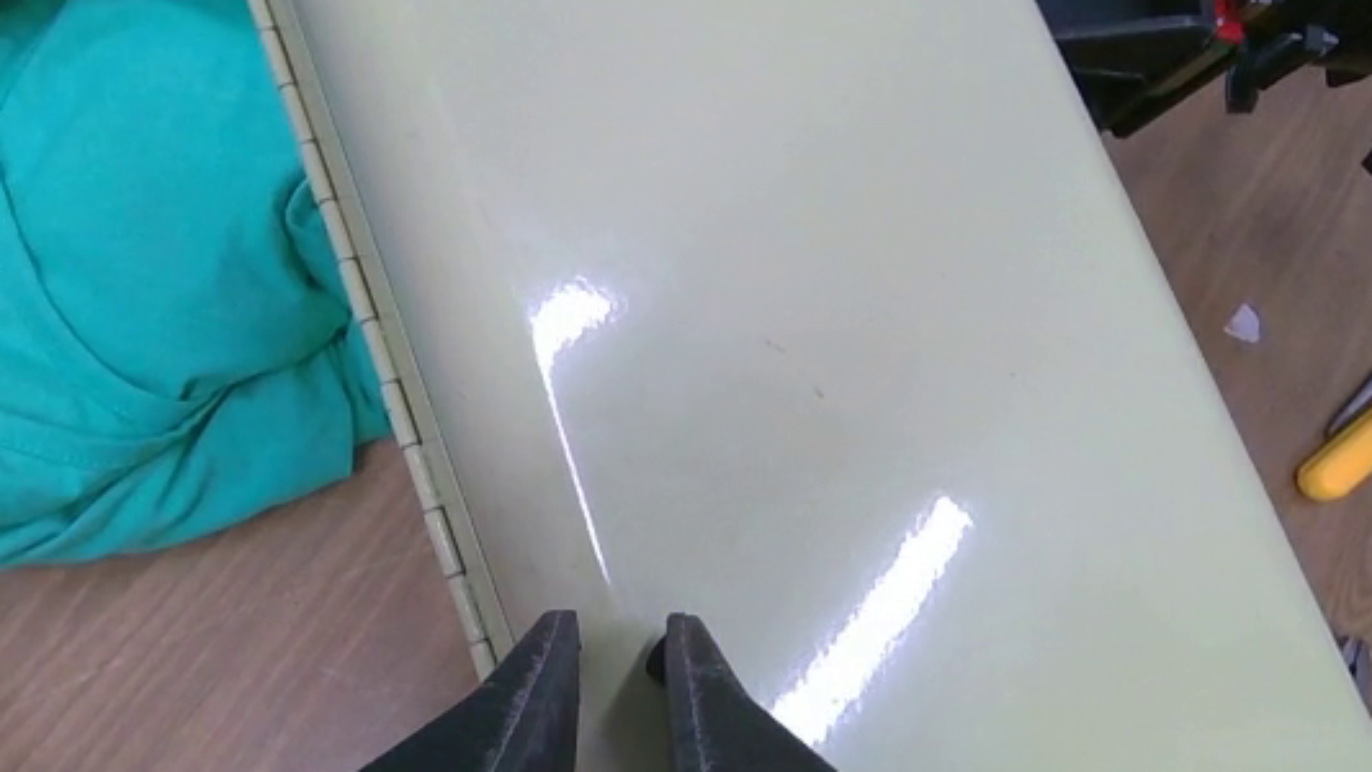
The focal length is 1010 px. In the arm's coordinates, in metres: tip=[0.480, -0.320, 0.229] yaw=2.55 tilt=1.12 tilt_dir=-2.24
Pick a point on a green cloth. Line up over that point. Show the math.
Green cloth: at (101, 353)
Going straight down, the gripper lands at: (616, 642)
Error right in the image ≈ -0.140 m
Error up in the image ≈ 0.099 m
Image right, in the arm's axes = (cos(yaw), sin(yaw)) = (cos(2.55), sin(2.55)) = (-0.830, 0.558)
Image up, in the arm's axes = (-sin(yaw), cos(yaw)) = (-0.558, -0.830)
Move = error right × image right + error up × image up = -0.140 × (-0.830, 0.558) + 0.099 × (-0.558, -0.830) = (0.061, -0.160) m
Goal = tip + move = (0.480, -0.320) + (0.061, -0.160) = (0.541, -0.480) m
Distance to move = √(0.061² + (-0.160)²) = 0.171 m
Lined up before the move (within 0.02 m)? 0.171 ≥ 0.02, so no
